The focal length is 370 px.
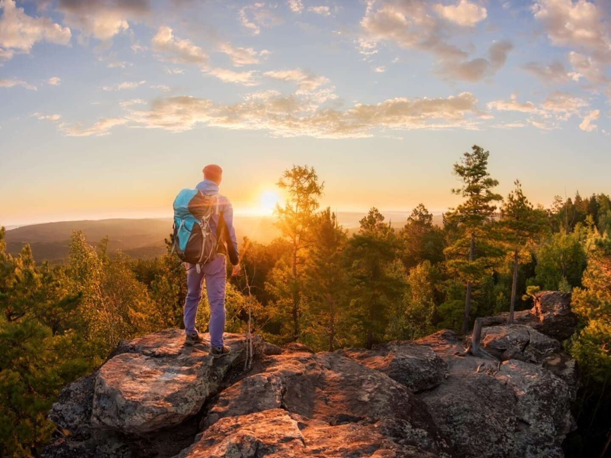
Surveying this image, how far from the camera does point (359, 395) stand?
18.3ft

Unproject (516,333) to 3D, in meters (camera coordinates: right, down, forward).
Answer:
(11.80, 5.84, 20.67)

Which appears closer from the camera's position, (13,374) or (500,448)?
(500,448)

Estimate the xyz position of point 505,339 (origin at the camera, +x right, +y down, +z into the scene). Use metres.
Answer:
(10.76, 5.94, 19.89)

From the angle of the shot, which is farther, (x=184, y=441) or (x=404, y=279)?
(x=404, y=279)

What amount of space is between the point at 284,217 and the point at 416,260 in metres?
33.1

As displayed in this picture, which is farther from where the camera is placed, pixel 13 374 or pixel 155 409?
pixel 13 374

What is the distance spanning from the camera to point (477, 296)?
41.2 m

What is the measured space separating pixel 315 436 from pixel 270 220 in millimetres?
22005

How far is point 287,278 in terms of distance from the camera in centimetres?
2545

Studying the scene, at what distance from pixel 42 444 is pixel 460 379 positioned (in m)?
17.5

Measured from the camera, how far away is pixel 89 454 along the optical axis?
17.4 feet

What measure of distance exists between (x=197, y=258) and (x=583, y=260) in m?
58.7

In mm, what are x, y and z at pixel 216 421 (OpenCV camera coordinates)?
(-1223, 2635, 5051)

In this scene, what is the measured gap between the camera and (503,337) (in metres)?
20.0

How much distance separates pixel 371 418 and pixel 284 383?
1424mm

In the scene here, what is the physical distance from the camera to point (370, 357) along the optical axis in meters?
10.1

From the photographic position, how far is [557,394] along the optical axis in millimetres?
10289

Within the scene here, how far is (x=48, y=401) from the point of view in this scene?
13898mm

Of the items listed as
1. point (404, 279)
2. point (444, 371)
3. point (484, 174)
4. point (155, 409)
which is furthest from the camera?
point (404, 279)

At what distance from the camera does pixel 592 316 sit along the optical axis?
80.8 feet

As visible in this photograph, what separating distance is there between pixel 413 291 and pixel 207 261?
32.4 m

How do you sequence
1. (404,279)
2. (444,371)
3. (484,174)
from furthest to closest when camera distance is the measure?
(404,279) → (484,174) → (444,371)
